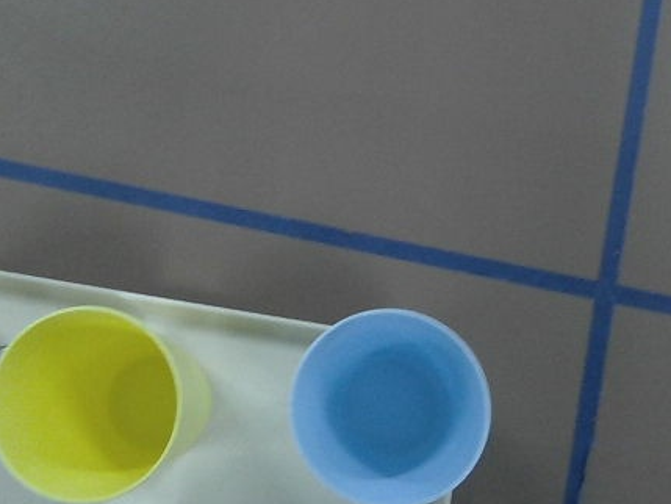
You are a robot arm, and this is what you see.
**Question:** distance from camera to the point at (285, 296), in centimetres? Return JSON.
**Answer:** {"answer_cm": 36.7}

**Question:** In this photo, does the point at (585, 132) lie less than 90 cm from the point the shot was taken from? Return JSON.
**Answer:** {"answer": true}

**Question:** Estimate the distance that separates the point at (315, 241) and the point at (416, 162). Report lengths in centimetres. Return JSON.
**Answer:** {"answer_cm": 6.6}

